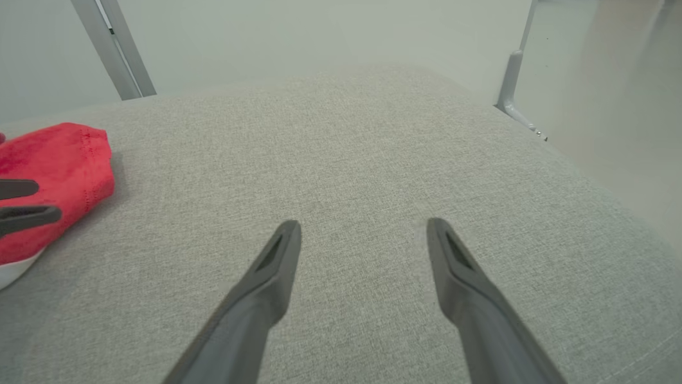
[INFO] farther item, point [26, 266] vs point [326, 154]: Point [326, 154]
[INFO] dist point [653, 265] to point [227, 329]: 0.271 meters
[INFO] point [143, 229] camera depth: 0.225 meters
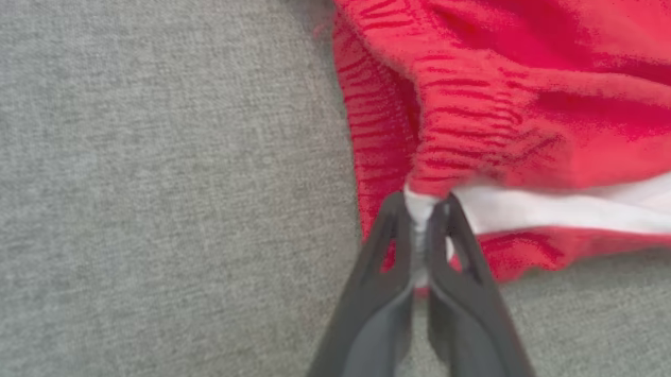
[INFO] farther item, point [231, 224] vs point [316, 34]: Point [316, 34]
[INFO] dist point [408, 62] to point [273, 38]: 0.044 meters
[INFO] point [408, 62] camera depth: 0.126 meters
